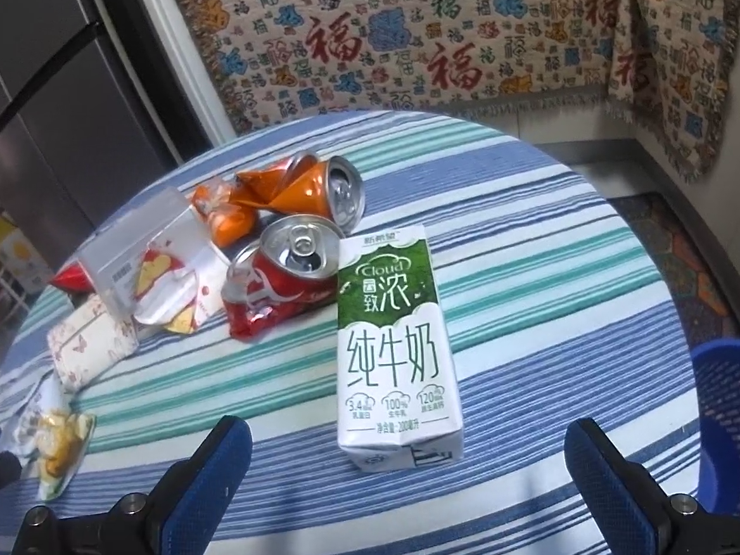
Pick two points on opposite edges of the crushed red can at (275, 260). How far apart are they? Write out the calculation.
True span ~ 5.4 cm
Endpoints: (262, 231), (299, 313)
Span in the image = sqrt((299 - 262)**2 + (313 - 231)**2) = 90 px
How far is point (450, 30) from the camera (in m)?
0.681
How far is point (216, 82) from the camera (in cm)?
73.6
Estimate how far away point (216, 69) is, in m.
0.708
